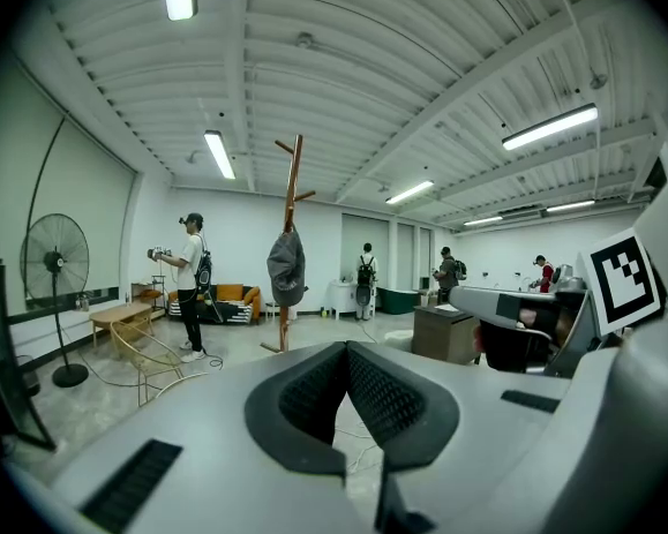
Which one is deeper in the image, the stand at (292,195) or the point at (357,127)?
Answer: Between the stand at (292,195) and the point at (357,127), the one that lies farther from the camera is the point at (357,127).
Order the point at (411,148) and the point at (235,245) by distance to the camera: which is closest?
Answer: Between the point at (411,148) and the point at (235,245), the one closer to the camera is the point at (411,148).
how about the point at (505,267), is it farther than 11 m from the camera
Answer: no
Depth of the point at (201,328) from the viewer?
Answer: The photo places the point at (201,328) at a depth of 3.5 m.
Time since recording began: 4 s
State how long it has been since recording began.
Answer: 4 s
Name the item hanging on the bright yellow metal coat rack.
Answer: The rack is brown, not yellow; a grey cap hangs on it
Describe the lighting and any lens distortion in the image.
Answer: The room is lit by bright ceiling lights, and a wide-angle lens bends the view with dark corners.
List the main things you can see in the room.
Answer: People, coat rack, fan, sofa, tables, chair, gripper, ceiling lights
